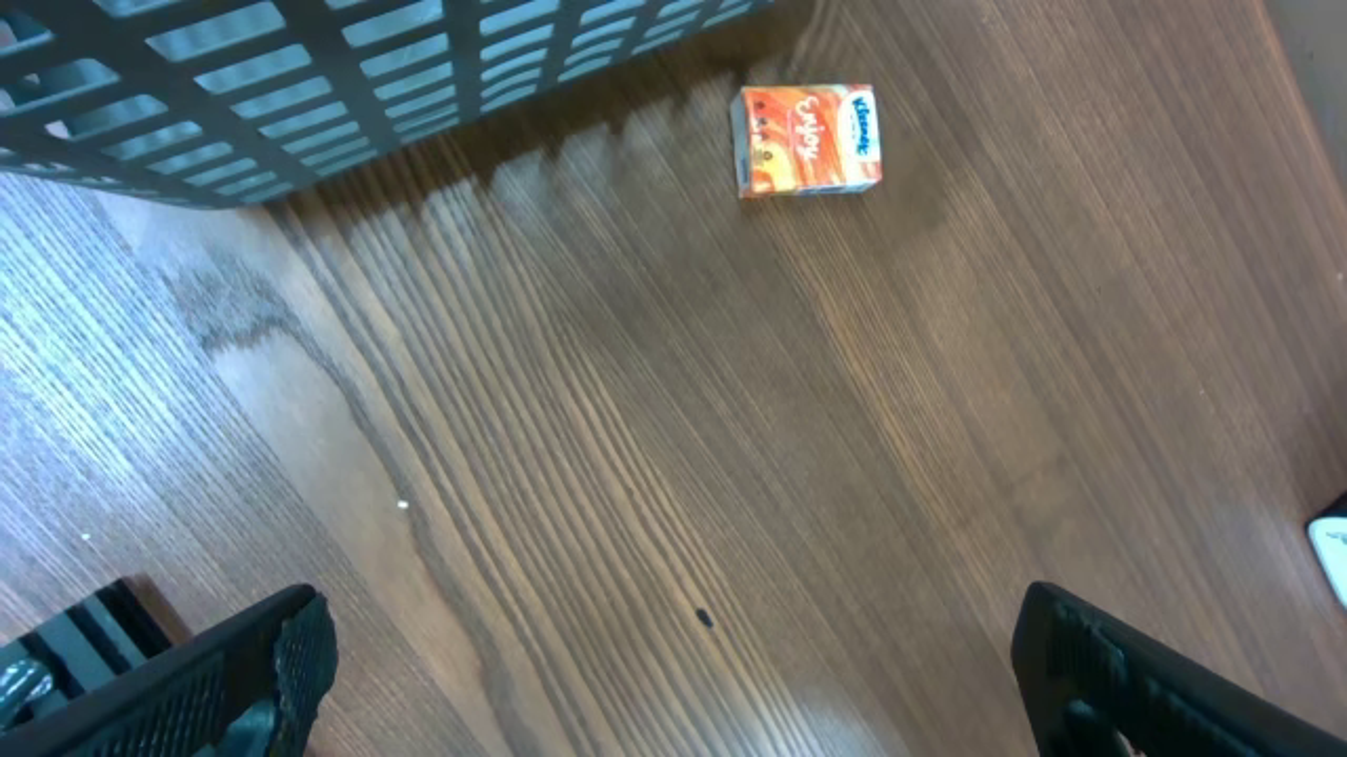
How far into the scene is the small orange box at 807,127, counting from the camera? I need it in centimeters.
The small orange box at 807,127 sits about 34.6 cm away.
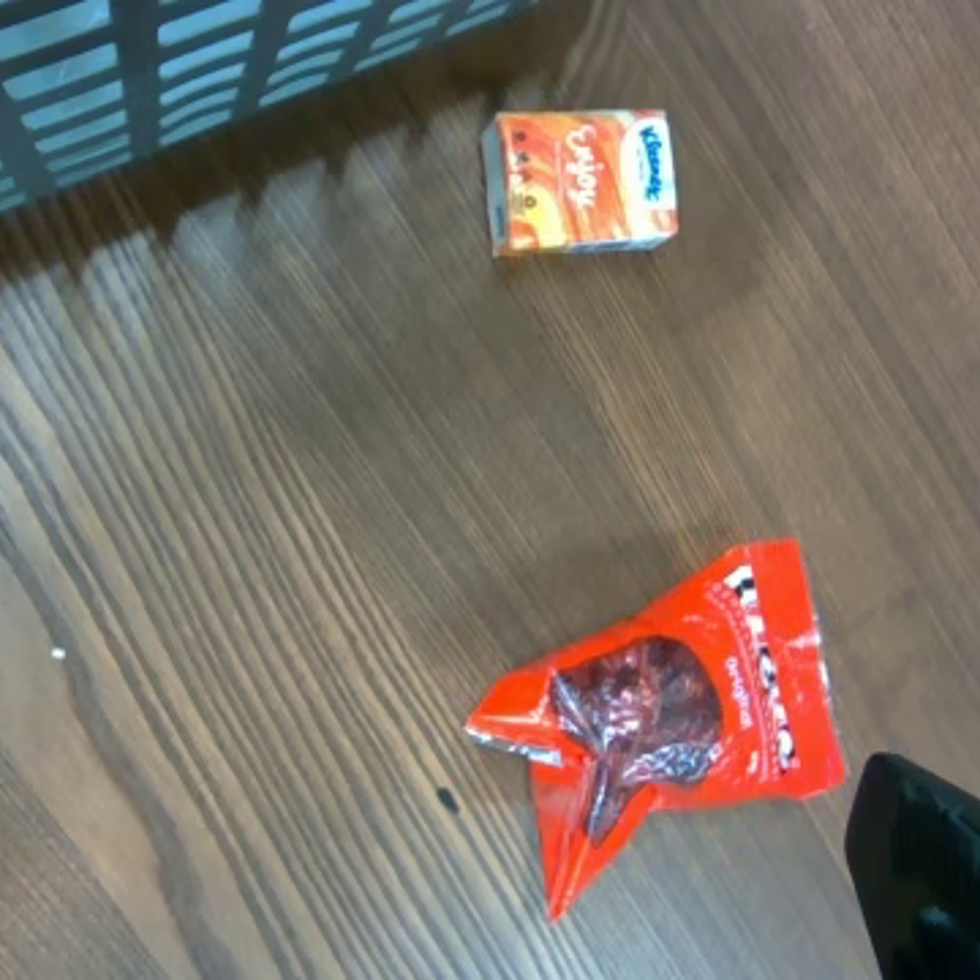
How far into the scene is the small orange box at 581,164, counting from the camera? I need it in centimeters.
The small orange box at 581,164 sits about 34.6 cm away.
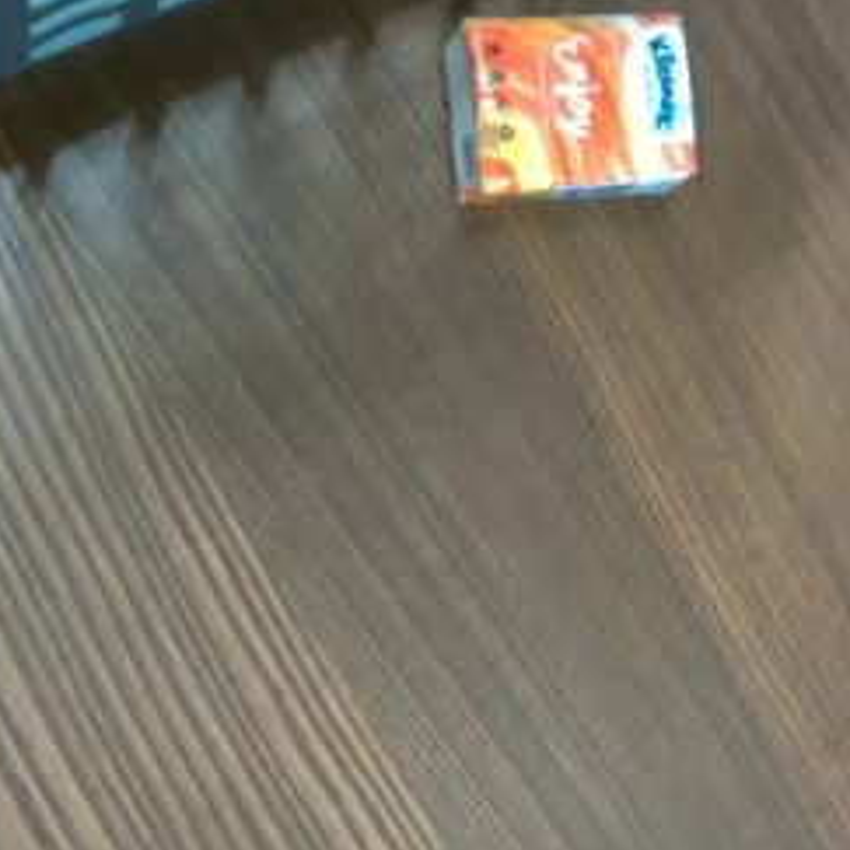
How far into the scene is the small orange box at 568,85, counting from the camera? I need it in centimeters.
The small orange box at 568,85 sits about 34.5 cm away.
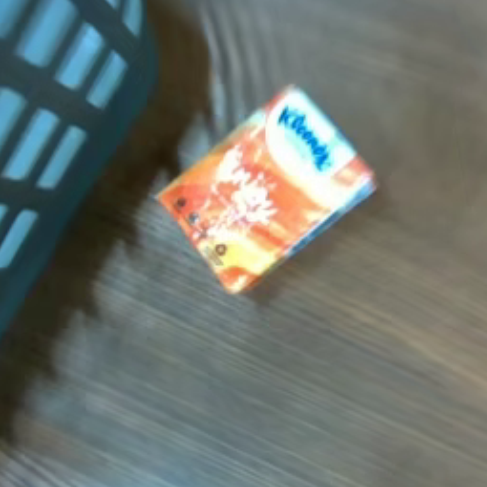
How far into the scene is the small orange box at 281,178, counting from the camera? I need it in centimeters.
The small orange box at 281,178 sits about 24.5 cm away.
